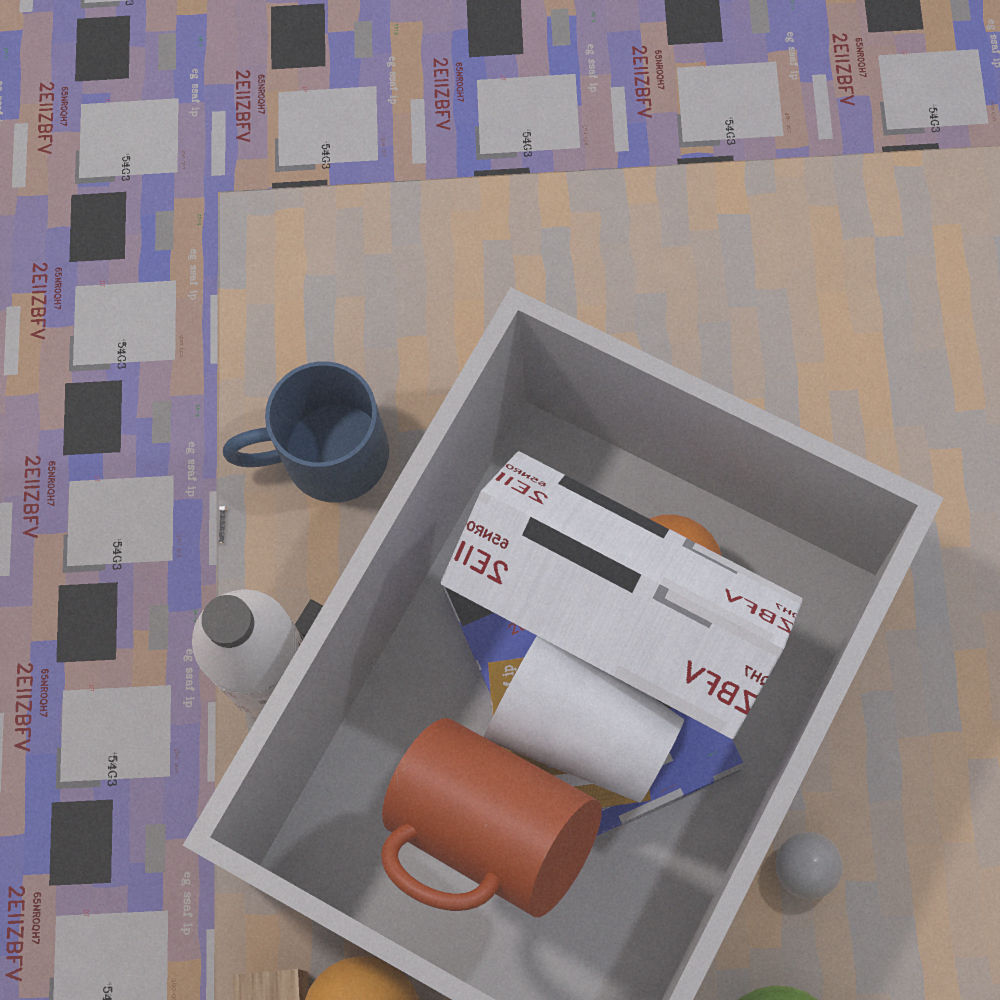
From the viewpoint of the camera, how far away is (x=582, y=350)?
3.738 ft

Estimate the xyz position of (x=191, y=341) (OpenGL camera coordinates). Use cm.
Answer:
(-40.0, 20.6, -231.7)

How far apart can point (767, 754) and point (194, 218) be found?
1.410 meters

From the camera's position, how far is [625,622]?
1044 millimetres

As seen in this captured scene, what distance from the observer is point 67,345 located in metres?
2.323

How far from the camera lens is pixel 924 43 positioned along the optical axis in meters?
2.397

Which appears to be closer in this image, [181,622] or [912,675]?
[912,675]

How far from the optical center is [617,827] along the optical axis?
1199 millimetres

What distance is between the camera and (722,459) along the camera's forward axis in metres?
1.189

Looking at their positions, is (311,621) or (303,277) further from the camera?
(303,277)

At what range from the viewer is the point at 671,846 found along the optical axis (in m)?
1.194

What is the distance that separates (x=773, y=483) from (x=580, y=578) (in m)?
0.200

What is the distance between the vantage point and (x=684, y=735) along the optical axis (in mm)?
1205

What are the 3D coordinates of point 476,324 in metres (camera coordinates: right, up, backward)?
(-0.017, 0.129, -1.315)

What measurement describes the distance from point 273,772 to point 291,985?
14.3 cm

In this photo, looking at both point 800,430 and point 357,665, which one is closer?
point 800,430

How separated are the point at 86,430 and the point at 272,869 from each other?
1198 millimetres
